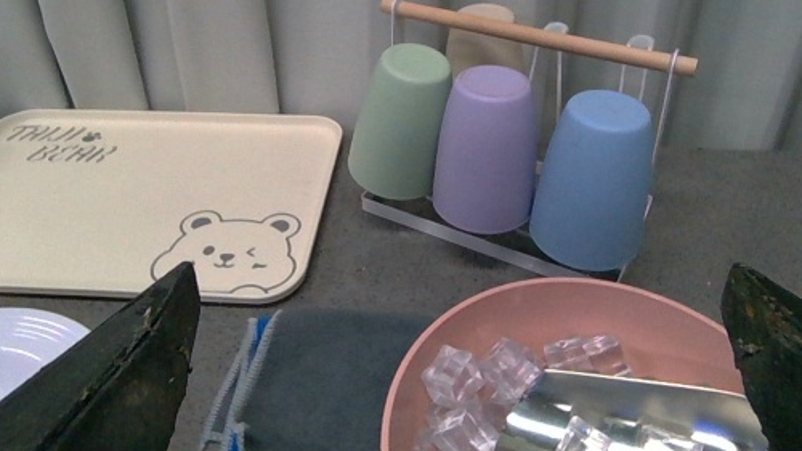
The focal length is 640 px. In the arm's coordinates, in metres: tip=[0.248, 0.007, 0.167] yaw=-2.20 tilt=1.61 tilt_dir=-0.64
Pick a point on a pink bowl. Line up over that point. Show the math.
Pink bowl: at (671, 344)
Where the gripper would land: below the picture
Offset right in the picture ≈ 0.137 m
Offset up in the picture ≈ 0.176 m
Picture right, in the arm's axes = (cos(yaw), sin(yaw)) = (cos(-2.20), sin(-2.20)) = (-0.589, -0.808)
Picture up, in the arm's axes = (-sin(yaw), cos(yaw)) = (0.808, -0.589)
Move = offset right * picture right + offset up * picture up = 0.137 * (-0.589, -0.808) + 0.176 * (0.808, -0.589) = (0.062, -0.214) m
Target = tip + move = (0.248, 0.007) + (0.062, -0.214) = (0.310, -0.207) m
Distance to move = sqrt(0.062^2 + (-0.214)^2) = 0.223 m
Already lined up (within 0.02 m)? 0.223 >= 0.02, so no
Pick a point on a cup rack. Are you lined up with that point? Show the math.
Cup rack: at (514, 247)
Where the gripper would land: below the picture
Offset right in the picture ≈ 0.081 m
Offset up in the picture ≈ 0.339 m
Picture right, in the arm's axes = (cos(yaw), sin(yaw)) = (cos(-2.20), sin(-2.20)) = (-0.589, -0.808)
Picture up, in the arm's axes = (-sin(yaw), cos(yaw)) = (0.808, -0.589)
Move = offset right * picture right + offset up * picture up = 0.081 * (-0.589, -0.808) + 0.339 * (0.808, -0.589) = (0.226, -0.265) m
Target = tip + move = (0.248, 0.007) + (0.226, -0.265) = (0.474, -0.258) m
Distance to move = sqrt(0.226^2 + (-0.265)^2) = 0.348 m
Lined up (within 0.02 m)? 0.348 >= 0.02, so no
